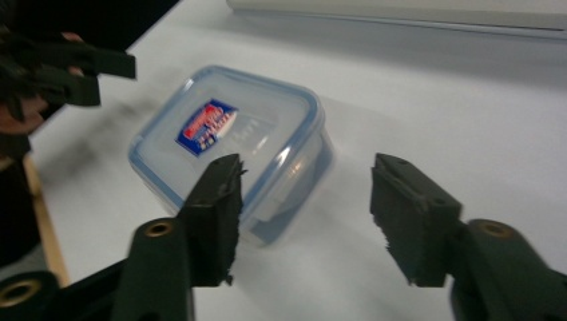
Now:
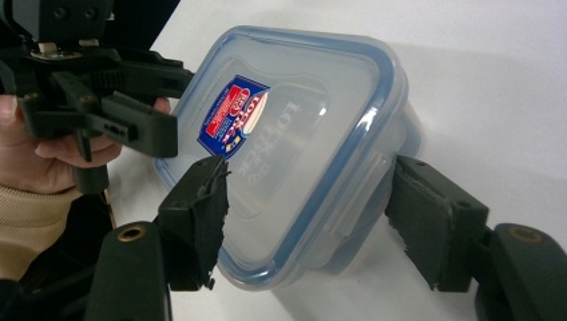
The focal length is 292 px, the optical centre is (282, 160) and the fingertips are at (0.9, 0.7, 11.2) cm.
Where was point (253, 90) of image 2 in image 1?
[225, 109]
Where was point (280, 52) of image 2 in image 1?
[246, 88]
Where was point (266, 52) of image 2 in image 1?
[236, 86]
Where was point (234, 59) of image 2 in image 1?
[210, 87]
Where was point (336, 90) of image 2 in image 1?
[282, 116]
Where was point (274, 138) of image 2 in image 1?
[240, 141]
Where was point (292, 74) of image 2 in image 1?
[253, 101]
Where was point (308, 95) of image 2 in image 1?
[264, 117]
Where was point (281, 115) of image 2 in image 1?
[246, 127]
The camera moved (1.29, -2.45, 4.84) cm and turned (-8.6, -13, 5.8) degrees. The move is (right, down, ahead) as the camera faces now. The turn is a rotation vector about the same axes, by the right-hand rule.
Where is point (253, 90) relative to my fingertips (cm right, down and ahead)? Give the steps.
Same point in image 1: (225, 109)
Lens distortion: small
With the camera's turn undone = (225, 109) rotated by (8.6, 13, -5.8) degrees = (284, 67)
Shift in x = 284 - 253 = 31 px
Pixels from centre = 284 - 282 = 2 px
Depth = (focal length · move right - pixels from centre · move ahead) / shift = (292 · 1.29 - 2 · 4.84) / 31 = (376.68 - 9.68) / 31 = 367 / 31 = 11.8 cm
Right of the camera = (x - centre x) · depth / focal length = (253 - 282) · 11.8 / 292 = -1.2 cm
Down from the camera = (y - centre y) · depth / focal length = (90 - 160) · 11.8 / 292 = -2.8 cm
Offset = (right, down, depth) - fingertips = (-1.2, -2.8, 11.8) - (0.9, 0.7, 11.2) = (-2.1, -3.5, 0.6) cm
Between the fingers? no
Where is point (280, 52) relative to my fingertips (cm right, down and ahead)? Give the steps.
Same point in image 1: (246, 88)
Lens distortion: small
With the camera's turn undone = (246, 88) rotated by (8.6, 13, -5.8) degrees = (303, 41)
Shift in x = 303 - 280 = 23 px
Pixels from centre = 303 - 282 = 21 px
Depth = (focal length · move right - pixels from centre · move ahead) / shift = (292 · 1.29 - 21 · 4.84) / 23 = (376.68 - 101.64) / 23 = 275.04 / 23 = 12.0 cm
Right of the camera = (x - centre x) · depth / focal length = (280 - 282) · 12.0 / 292 = -0.1 cm
Down from the camera = (y - centre y) · depth / focal length = (52 - 160) · 12.0 / 292 = -4.4 cm
Offset = (right, down, depth) - fingertips = (-0.1, -4.4, 12.0) - (0.9, 0.7, 11.2) = (-1.0, -5.1, 0.8) cm
Between the fingers? no
